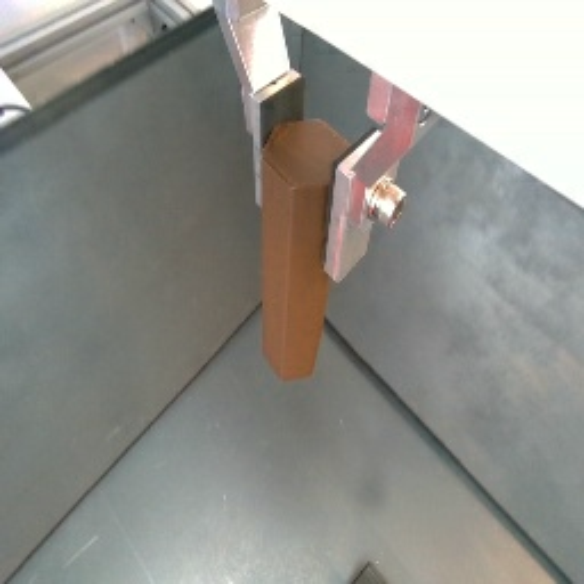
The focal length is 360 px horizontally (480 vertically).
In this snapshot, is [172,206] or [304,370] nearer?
[304,370]

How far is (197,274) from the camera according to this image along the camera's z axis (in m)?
0.357

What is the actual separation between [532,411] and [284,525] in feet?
0.776

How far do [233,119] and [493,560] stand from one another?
15.75 inches

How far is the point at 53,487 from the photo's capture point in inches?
11.85

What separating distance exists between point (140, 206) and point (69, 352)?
0.111 metres

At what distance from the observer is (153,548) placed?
309 mm

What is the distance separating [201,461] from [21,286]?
189 mm

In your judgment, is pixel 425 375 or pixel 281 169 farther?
pixel 425 375

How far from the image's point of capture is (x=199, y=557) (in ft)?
1.013

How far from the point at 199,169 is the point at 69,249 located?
12.7cm

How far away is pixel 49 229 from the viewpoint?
11.07 inches

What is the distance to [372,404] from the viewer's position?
374 millimetres

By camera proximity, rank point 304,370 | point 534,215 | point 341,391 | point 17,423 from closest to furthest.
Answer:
point 304,370
point 17,423
point 534,215
point 341,391

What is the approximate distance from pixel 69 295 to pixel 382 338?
0.957ft

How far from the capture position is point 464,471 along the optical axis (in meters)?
0.352

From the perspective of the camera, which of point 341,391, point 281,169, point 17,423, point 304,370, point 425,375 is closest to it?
point 281,169

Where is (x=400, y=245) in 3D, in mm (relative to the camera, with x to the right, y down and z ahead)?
(117, -38, 362)

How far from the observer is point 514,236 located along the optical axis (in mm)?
315

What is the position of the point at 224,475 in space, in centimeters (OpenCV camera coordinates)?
(-5.7, 12.9, 33.7)

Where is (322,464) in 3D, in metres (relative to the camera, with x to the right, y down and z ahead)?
(0.037, 0.124, 0.347)

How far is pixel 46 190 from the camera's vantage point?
0.278m
